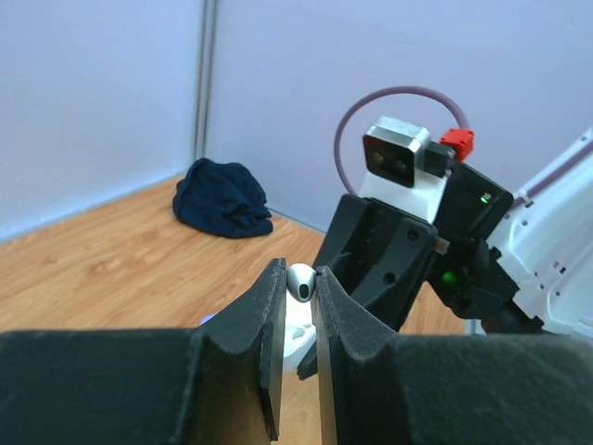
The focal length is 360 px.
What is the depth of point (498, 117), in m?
0.649
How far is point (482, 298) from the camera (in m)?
0.334
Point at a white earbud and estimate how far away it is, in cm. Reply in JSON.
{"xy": [301, 273], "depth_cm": 14.0}
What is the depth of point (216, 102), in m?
0.891
